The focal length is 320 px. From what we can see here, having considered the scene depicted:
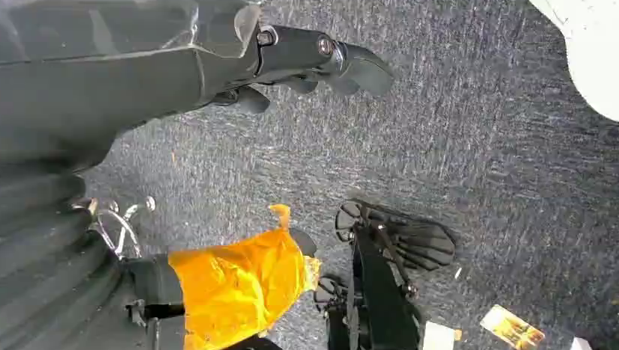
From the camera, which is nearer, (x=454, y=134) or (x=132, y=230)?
(x=454, y=134)

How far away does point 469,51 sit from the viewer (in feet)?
1.43

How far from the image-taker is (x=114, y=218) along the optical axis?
2.996ft

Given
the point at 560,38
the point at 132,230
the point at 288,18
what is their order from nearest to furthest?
the point at 560,38
the point at 288,18
the point at 132,230

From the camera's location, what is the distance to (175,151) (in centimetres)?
74.9

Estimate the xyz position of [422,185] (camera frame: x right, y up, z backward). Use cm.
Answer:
(17.6, -1.7, -50.0)

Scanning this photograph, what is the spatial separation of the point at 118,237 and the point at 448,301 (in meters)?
0.87

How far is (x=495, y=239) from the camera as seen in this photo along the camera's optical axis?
466 mm

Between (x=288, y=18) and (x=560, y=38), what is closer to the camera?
(x=560, y=38)

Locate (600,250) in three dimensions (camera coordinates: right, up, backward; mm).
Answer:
(379, -98, -409)

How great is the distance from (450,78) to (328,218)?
30.5 centimetres

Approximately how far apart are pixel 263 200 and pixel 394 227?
10.53 inches

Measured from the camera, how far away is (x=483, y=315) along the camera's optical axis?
1.623ft

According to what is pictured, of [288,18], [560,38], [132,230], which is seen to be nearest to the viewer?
[560,38]

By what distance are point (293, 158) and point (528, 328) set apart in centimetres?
46.1

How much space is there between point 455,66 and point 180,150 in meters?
0.59

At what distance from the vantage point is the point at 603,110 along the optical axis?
0.37m

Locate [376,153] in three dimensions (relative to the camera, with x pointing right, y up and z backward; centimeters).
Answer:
(10.8, 3.5, -52.5)

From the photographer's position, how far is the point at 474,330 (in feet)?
1.66

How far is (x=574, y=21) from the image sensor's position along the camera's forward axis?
0.36 meters

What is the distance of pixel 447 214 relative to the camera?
1.608ft

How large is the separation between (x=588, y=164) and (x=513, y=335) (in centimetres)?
27.5

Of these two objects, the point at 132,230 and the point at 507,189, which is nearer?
the point at 507,189
